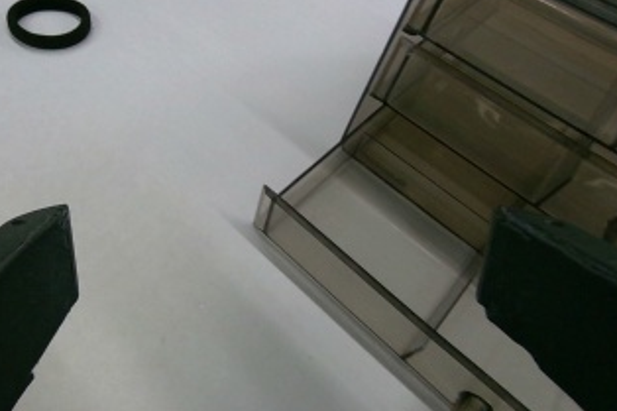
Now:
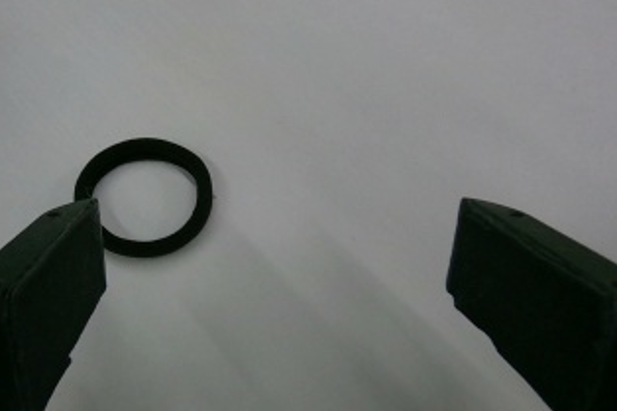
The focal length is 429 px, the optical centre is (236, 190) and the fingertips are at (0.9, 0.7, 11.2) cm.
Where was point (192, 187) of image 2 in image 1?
[78, 19]
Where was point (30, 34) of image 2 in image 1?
out of view
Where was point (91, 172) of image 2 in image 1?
[16, 12]
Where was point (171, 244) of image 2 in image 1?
[61, 41]
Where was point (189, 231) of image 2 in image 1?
[73, 38]
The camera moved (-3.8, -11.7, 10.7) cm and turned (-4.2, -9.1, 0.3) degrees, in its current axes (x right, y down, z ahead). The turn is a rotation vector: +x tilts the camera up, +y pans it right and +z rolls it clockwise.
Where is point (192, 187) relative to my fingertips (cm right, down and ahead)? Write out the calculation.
In image 1: (78, 19)
Lens distortion: small
Corrected for the turn = (78, 19) rotated by (4.2, 9.1, -0.3) degrees = (147, -9)
Shift in y = -9 − 187 = -196 px
Pixels from centre = -9 − 190 = -199 px
Depth = (focal length × move down − pixels from centre × move ahead) ÷ shift = (429 × (-11.7) − (-199) × 10.7) ÷ (-196) = (-5019.3 − (-2129.3)) ÷ (-196) = -2890 ÷ (-196) = 14.7 cm
Right of the camera = (x − centre x) × depth ÷ focal length = (192 − 236) × 14.7 ÷ 429 = -1.5 cm
Down from the camera = (y − centre y) × depth ÷ focal length = (187 − 190) × 14.7 ÷ 429 = -0.1 cm
Offset = (right, down, depth) − fingertips = (-1.5, -0.1, 14.7) − (0.9, 0.7, 11.2) = (-2.4, -0.8, 3.5) cm
If I closed now, would that point be between the fingertips? no
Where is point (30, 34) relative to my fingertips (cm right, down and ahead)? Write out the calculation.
In image 1: out of view, so can't triangulate
Depth by eye ≈ 19.2 cm
Right of the camera = (x − centre x) × depth ÷ focal length = (30 − 236) × 19.2 ÷ 429 = -9.2 cm
Down from the camera = (y − centre y) × depth ÷ focal length = (34 − 190) × 19.2 ÷ 429 = -7.0 cm
Offset = (right, down, depth) − fingertips = (-9.2, -7.0, 19.2) − (0.9, 0.7, 11.2) = (-10.1, -7.7, 8.0) cm
If I closed now, would that point be between the fingertips? no
